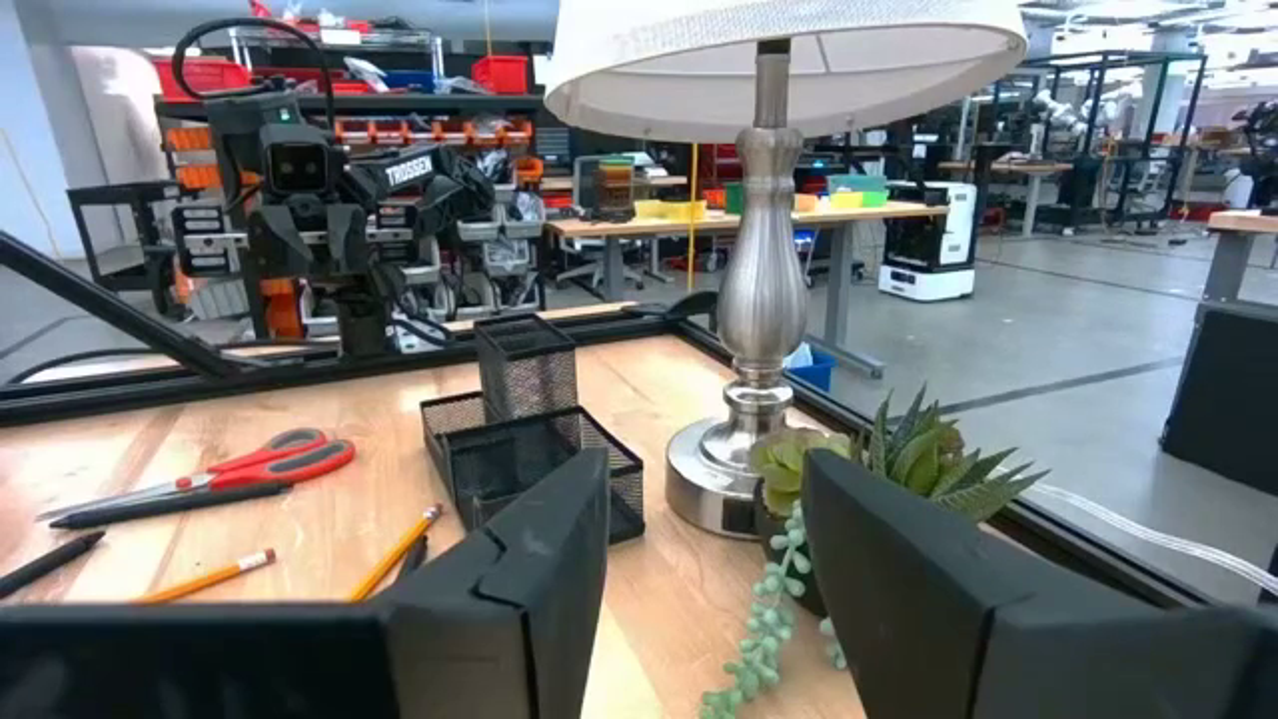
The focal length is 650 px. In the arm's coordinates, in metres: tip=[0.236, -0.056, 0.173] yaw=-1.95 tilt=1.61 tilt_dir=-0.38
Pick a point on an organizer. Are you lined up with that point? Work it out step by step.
Organizer: at (494, 458)
Going straight down, the gripper lands: below the picture
Gap right in the picture ≈ -0.120 m
Gap up in the picture ≈ 0.321 m
Picture right, in the arm's axes = (cos(yaw), sin(yaw)) = (cos(-1.95), sin(-1.95)) = (-0.370, -0.929)
Picture up, in the arm's axes = (-sin(yaw), cos(yaw)) = (0.929, -0.370)
Move = gap right * picture right + gap up * picture up = -0.120 * (-0.370, -0.929) + 0.321 * (0.929, -0.370) = (0.343, -0.007) m
New position = tip + move = (0.236, -0.056) + (0.343, -0.007) = (0.579, -0.063) m
Distance to move = sqrt(0.343^2 + (-0.007)^2) = 0.343 m
Lined up (within 0.02 m)? 0.343 >= 0.02, so no
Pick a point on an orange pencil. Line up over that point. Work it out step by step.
Orange pencil: at (264, 558)
Going straight down, the gripper lands: below the picture
Gap right in the picture ≈ -0.248 m
Gap up in the picture ≈ 0.239 m
Picture right, in the arm's axes = (cos(yaw), sin(yaw)) = (cos(-1.95), sin(-1.95)) = (-0.370, -0.929)
Picture up, in the arm's axes = (-sin(yaw), cos(yaw)) = (0.929, -0.370)
Move = gap right * picture right + gap up * picture up = -0.248 * (-0.370, -0.929) + 0.239 * (0.929, -0.370) = (0.314, 0.142) m
New position = tip + move = (0.236, -0.056) + (0.314, 0.142) = (0.550, 0.086) m
Distance to move = sqrt(0.314^2 + 0.142^2) = 0.345 m
Lined up already (within 0.02 m)? 0.345 >= 0.02, so no
